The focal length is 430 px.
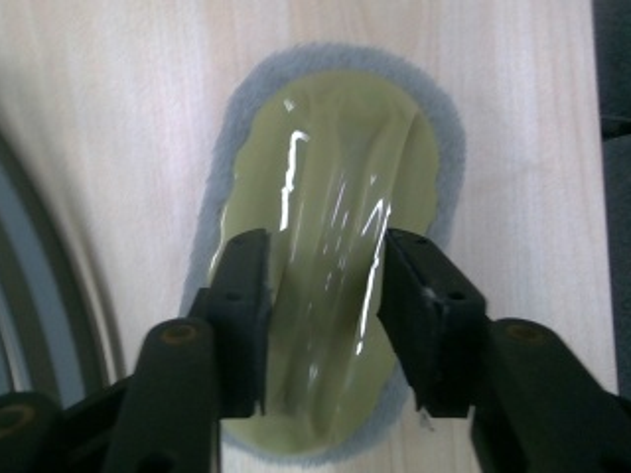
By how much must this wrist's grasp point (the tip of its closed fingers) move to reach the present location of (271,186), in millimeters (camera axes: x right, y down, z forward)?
(-13, -21, 1)

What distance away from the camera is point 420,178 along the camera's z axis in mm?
129

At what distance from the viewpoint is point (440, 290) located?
0.260 feet

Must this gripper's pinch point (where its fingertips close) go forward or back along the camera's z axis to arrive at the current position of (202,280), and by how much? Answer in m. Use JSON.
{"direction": "forward", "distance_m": 0.041}

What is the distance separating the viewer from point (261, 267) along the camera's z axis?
8.8cm

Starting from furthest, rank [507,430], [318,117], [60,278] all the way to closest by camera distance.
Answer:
[60,278] → [318,117] → [507,430]

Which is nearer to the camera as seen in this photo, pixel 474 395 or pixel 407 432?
pixel 474 395

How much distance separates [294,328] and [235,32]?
107mm

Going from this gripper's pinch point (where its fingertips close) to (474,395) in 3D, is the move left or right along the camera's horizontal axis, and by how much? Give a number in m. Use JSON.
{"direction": "right", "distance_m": 0.027}

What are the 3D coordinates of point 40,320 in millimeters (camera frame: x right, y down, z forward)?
(-101, 31, 150)

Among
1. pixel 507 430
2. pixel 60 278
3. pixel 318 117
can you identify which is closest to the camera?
pixel 507 430

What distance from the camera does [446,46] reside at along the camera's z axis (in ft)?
0.51

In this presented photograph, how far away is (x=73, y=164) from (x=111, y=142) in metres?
0.02

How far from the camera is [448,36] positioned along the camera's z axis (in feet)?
0.51

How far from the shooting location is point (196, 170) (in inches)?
6.04

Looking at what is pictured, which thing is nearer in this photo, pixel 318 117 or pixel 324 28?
pixel 318 117

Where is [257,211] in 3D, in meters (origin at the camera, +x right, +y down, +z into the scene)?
(-0.016, -0.007, 0.117)

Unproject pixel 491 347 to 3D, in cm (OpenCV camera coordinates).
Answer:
(2.8, 1.8, 7.0)

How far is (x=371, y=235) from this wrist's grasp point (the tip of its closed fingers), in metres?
0.01

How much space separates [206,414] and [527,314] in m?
0.14

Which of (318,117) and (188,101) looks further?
(188,101)

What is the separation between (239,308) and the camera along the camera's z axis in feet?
0.24

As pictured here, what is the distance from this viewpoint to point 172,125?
15.3cm

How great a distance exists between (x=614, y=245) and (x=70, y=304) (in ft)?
0.92

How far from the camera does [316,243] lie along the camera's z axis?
0.365ft

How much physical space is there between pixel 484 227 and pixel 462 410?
0.308ft

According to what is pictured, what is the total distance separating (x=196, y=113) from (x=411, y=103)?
0.07m
